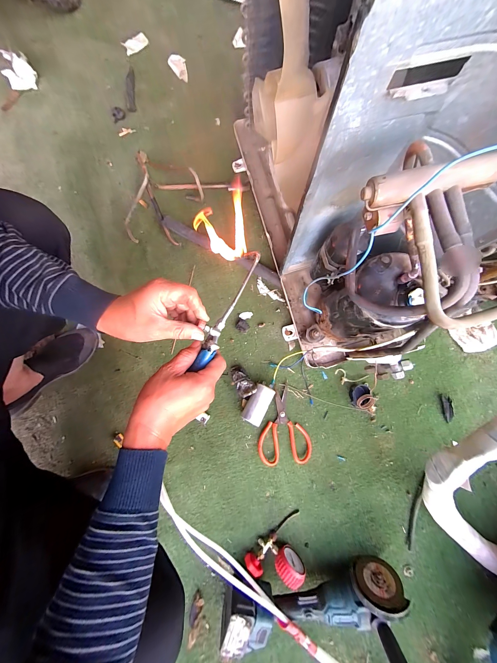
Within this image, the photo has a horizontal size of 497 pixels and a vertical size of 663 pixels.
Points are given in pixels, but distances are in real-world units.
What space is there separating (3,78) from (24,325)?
3.324ft

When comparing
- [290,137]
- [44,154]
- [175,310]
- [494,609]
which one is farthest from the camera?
[44,154]

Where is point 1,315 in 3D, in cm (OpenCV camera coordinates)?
(-47.1, -3.0, 44.4)

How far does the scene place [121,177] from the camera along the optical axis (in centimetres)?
75.0

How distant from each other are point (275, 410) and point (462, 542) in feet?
1.61

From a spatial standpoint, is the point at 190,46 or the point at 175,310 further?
the point at 190,46

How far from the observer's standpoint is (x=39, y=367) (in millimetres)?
570

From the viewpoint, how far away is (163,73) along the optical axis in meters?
0.86

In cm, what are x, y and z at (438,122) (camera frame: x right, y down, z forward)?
(21.4, -23.5, 26.3)

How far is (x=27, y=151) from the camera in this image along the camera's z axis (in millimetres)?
761

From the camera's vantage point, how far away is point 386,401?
2.010 ft

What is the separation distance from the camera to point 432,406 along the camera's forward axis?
23.73 inches

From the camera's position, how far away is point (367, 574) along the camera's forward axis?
50.1cm

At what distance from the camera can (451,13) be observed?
17.3 centimetres

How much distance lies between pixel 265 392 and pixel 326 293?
279mm

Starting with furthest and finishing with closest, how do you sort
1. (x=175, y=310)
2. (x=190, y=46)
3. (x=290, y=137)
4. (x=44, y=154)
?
(x=190, y=46), (x=44, y=154), (x=290, y=137), (x=175, y=310)

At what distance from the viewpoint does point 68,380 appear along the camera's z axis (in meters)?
0.63

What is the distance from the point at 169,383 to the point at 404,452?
2.017 feet

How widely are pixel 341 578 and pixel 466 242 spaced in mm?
704

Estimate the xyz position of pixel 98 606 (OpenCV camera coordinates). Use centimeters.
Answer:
(-13.2, 24.2, 20.5)

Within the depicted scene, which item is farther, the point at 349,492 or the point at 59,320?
the point at 349,492

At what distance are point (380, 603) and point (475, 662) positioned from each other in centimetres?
31.4
